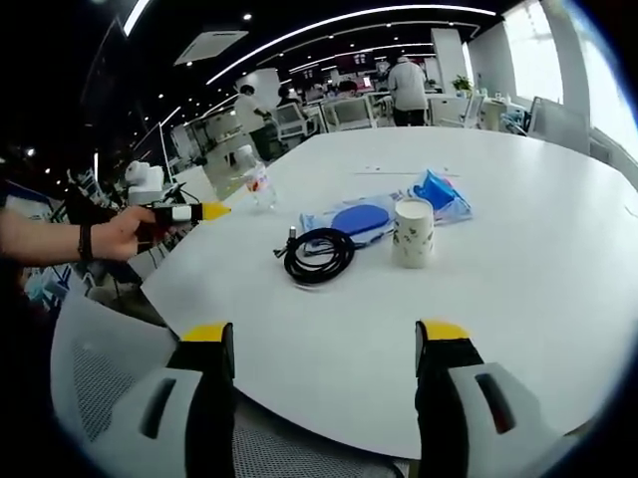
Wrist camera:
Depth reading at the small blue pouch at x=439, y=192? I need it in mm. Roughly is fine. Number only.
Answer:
347
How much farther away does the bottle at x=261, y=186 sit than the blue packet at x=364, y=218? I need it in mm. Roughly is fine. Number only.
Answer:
103
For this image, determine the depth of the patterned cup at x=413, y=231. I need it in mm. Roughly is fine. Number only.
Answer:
252
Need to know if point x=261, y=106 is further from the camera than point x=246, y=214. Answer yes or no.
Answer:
yes
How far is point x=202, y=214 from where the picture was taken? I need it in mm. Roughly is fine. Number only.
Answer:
298
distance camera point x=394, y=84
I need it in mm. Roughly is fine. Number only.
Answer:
1879
